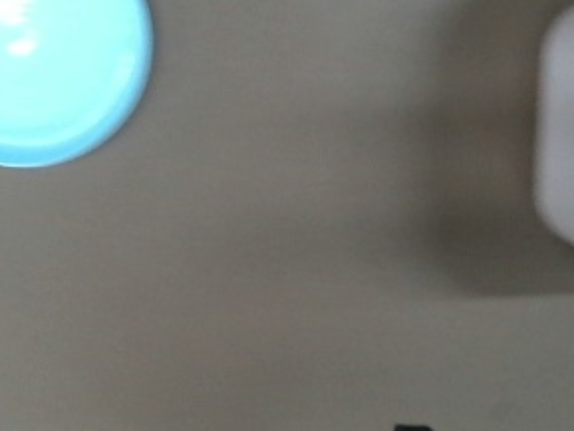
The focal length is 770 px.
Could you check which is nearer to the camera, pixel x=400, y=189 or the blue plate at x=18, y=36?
the blue plate at x=18, y=36
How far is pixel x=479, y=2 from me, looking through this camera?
61.5 cm
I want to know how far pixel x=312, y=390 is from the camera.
65.9 cm
